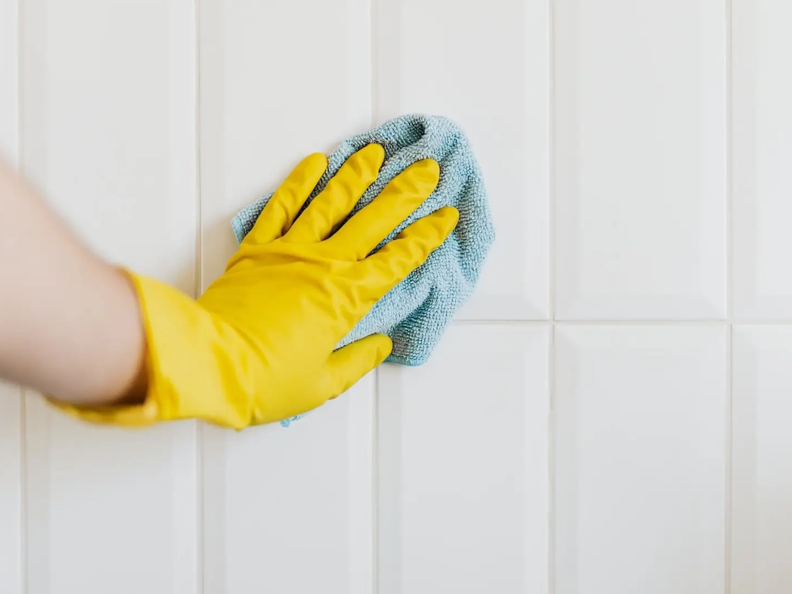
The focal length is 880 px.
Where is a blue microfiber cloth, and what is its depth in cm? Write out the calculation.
Location: (447, 262)
Endpoints: (415, 364), (417, 114)
Apparent size = √((417 - 415)² + (364 - 114)²) = 250 px
Real size ≈ 14.5 cm
Depth = focal length × real size / apparent size = 880 × 14.5 / 250 = 51.0 cm
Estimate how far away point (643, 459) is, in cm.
53.8
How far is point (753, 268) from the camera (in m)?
0.537
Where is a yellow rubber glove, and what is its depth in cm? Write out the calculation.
Location: (284, 303)
Endpoints: (119, 424), (436, 170)
Apparent size = √((436 - 119)² + (424 - 170)²) = 406 px
Real size ≈ 20.6 cm
Depth = focal length × real size / apparent size = 880 × 20.6 / 406 = 44.7 cm
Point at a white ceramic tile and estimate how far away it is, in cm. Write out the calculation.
Location: (641, 458)
Endpoints: (639, 592), (643, 328)
Apparent size = √((643 - 639)² + (592 - 328)²) = 264 px
Real size ≈ 16.0 cm
Depth = focal length × real size / apparent size = 880 × 16.0 / 264 = 53.3 cm
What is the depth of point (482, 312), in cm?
53.6
